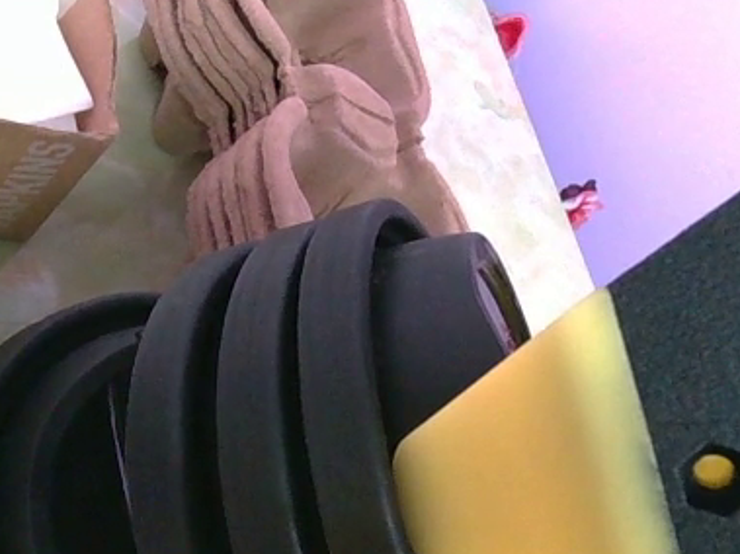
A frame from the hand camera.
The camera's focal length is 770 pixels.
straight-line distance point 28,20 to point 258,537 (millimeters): 193
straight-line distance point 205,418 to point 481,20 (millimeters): 573
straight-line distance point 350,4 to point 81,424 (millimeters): 234
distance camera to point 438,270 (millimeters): 122
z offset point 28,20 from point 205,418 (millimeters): 115
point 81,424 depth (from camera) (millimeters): 146
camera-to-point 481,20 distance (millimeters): 632
